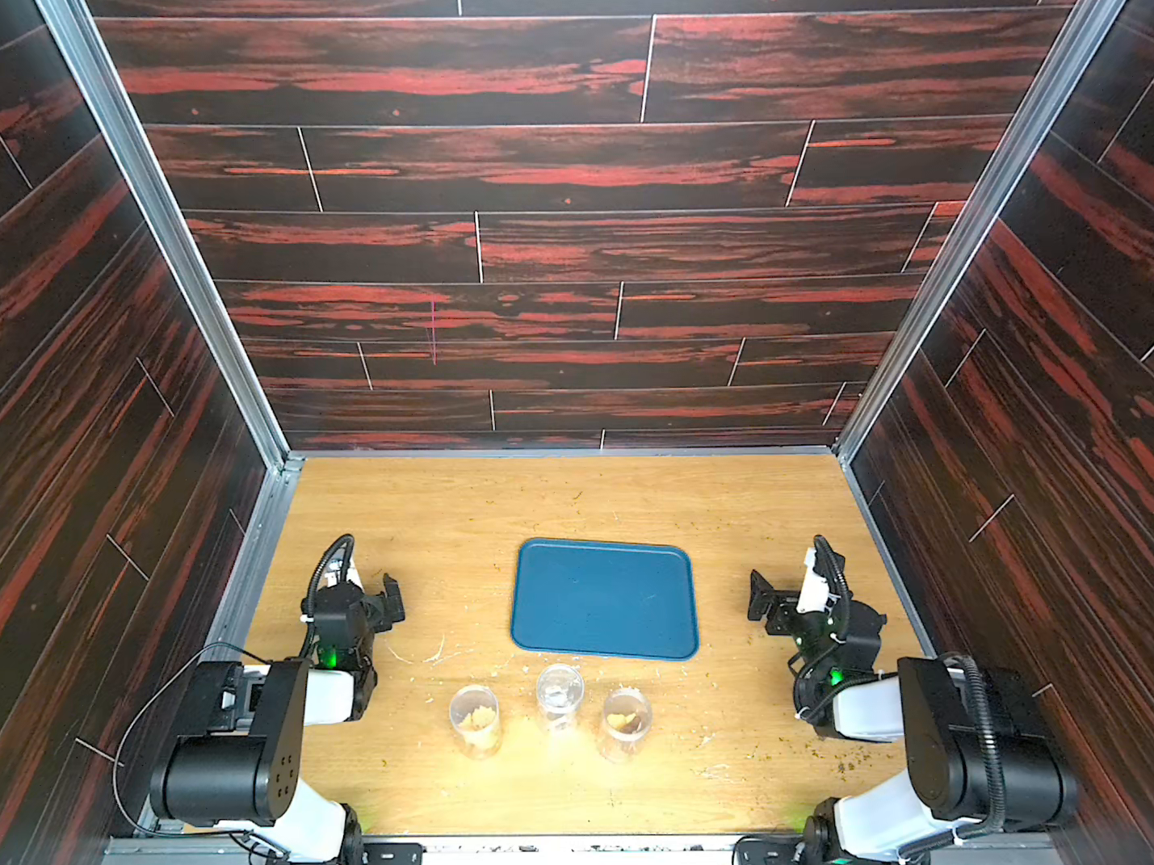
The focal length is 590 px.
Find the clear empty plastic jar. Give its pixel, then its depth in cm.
(560, 686), 86.6 cm
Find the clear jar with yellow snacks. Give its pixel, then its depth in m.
(474, 708), 0.817 m
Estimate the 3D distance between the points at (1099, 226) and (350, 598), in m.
1.000
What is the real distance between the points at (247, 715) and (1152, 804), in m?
0.941
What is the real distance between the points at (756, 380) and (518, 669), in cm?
68.6
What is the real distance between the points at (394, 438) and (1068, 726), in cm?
114.5
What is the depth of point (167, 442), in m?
0.896
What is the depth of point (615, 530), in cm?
110.3
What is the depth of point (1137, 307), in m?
0.647
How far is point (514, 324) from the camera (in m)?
1.009
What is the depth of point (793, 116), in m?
0.771
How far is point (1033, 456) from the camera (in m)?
0.784
